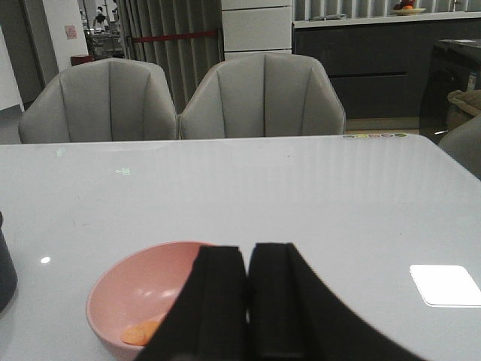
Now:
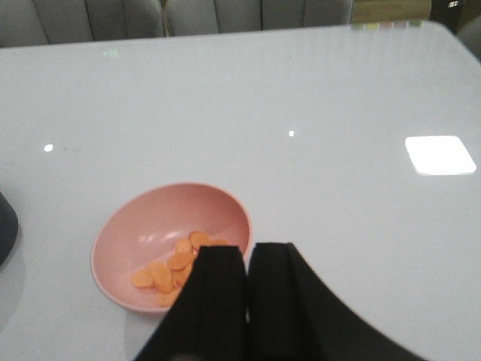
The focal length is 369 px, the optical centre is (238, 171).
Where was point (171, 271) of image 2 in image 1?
hidden
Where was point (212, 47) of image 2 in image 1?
[218, 146]
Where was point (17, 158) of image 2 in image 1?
[27, 226]
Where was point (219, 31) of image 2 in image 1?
[225, 137]
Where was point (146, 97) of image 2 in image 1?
[155, 181]
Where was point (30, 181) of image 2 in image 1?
[36, 246]
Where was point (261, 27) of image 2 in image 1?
[264, 136]
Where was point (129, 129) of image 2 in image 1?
[136, 206]
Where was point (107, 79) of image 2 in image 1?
[121, 167]
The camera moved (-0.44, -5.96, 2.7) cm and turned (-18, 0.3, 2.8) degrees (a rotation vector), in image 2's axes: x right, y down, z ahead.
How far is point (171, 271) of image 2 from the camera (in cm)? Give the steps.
In image 1: hidden, so can't triangulate
Depth ≈ 34.6 cm
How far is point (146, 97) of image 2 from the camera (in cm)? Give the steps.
In image 1: (155, 181)
Lens distortion: small
Without the rotation = (155, 181) rotated by (18, -0.3, -2.8) degrees = (147, 66)
Shift in y = 66 - 97 = -31 px
Pixels from centre = 66 - 171 = -105 px
Depth = (focal length × move down - pixels from centre × move ahead) / shift = (369 × (-5.96) - (-105) × 2.7) / (-31) = (-2199.24 - (-283.5)) / (-31) = -1915.74 / (-31) = 61.8 cm
